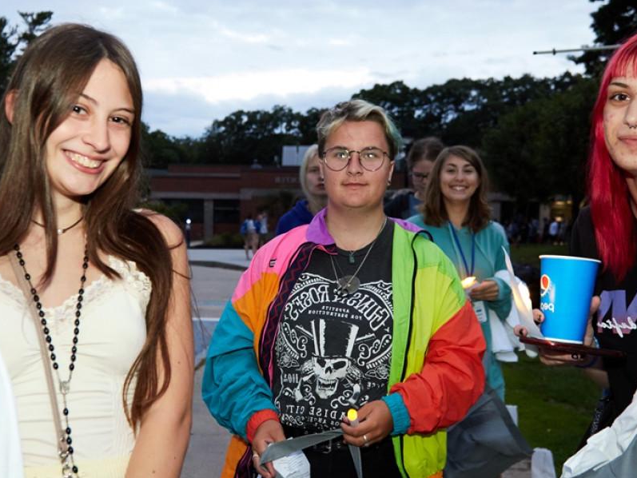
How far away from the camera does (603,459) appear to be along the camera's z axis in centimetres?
202

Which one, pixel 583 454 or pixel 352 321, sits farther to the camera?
pixel 352 321

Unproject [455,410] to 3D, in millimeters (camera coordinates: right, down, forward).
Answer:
(526, 656, 3178)

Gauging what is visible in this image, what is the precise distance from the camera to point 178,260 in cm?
251

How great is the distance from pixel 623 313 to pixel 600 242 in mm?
248

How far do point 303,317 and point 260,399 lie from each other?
357mm

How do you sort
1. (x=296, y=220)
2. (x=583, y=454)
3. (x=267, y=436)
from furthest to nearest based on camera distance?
(x=296, y=220), (x=267, y=436), (x=583, y=454)

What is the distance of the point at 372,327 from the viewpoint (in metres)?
3.19

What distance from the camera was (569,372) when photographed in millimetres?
10563

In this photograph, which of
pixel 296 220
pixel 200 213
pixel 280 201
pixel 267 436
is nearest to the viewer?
pixel 267 436

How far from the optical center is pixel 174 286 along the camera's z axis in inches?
96.1

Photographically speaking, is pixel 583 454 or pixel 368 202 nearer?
pixel 583 454

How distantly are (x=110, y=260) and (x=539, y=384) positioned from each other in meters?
8.14

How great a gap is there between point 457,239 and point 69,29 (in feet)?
11.6

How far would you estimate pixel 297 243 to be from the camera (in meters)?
3.45

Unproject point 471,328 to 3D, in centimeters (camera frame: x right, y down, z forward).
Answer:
(61, 36, 333)

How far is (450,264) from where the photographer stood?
3406 millimetres

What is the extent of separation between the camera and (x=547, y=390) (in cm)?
935

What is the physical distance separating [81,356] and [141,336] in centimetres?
17

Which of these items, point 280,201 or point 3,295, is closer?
point 3,295

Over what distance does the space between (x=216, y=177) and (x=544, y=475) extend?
190ft

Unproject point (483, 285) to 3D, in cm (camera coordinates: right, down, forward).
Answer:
(97, 28, 490)

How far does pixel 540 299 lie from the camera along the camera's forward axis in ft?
7.60
